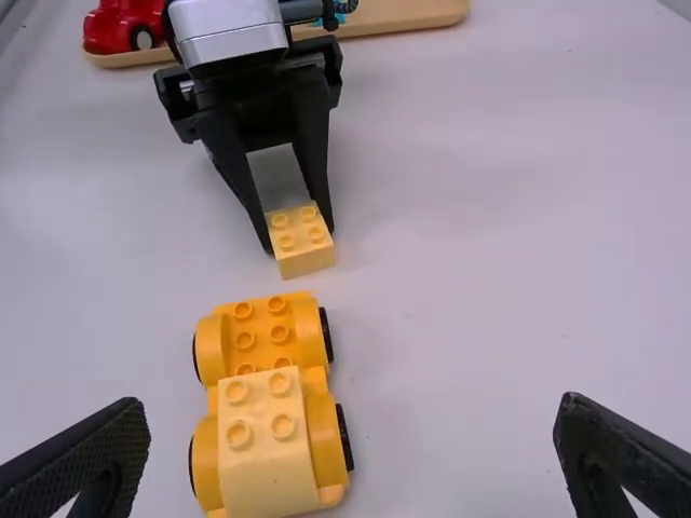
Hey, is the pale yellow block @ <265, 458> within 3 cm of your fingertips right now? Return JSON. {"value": false}
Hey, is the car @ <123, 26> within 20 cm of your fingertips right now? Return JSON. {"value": false}
